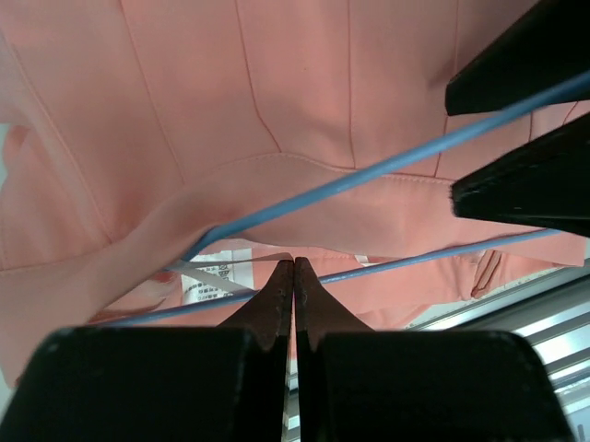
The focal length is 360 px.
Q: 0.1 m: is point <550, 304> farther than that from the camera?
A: Yes.
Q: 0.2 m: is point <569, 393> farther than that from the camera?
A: Yes.
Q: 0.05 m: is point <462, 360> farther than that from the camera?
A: No.
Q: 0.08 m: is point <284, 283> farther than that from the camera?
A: Yes.
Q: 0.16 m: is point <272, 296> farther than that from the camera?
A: No.
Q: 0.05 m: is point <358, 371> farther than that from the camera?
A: No.
